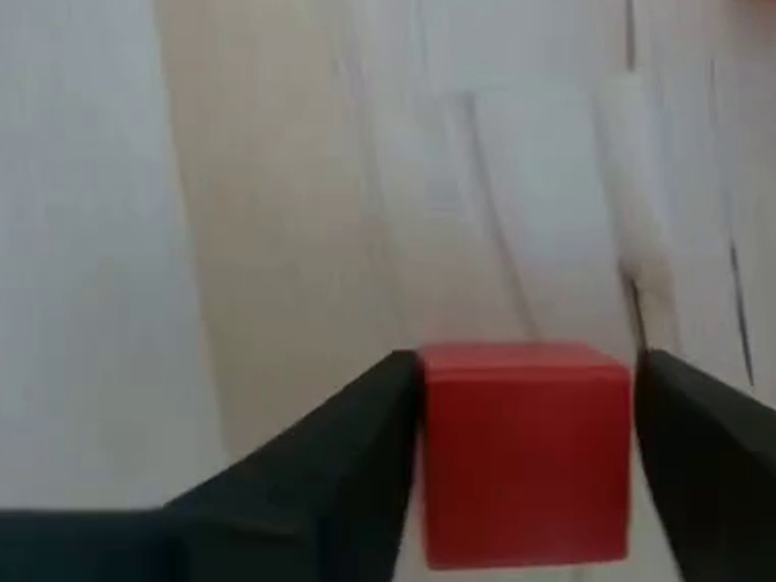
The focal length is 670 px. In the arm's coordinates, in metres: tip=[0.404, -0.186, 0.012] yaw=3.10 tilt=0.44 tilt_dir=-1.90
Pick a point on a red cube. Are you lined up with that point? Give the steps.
Red cube: pixel (527, 403)
Going straight down, the gripper lands at: (531, 380)
Offset right in the picture ≈ -0.003 m
Offset up in the picture ≈ -0.002 m
Picture right, in the arm's axes = (cos(yaw), sin(yaw)) = (cos(3.10), sin(3.10)) = (-0.999, 0.042)
Picture up, in the arm's axes = (-sin(yaw), cos(yaw)) = (-0.042, -0.999)
Move = offset right × picture right + offset up × picture up = -0.003 × (-0.999, 0.042) + (-0.002) × (-0.042, -0.999) = (0.003, 0.002) m
Goal = tip + move = (0.404, -0.186) + (0.003, 0.002) = (0.407, -0.184) m
Distance to move = √(0.003² + 0.002²) = 0.004 m
Lined up (within 0.02 m)? 0.004 < 0.02, so yes
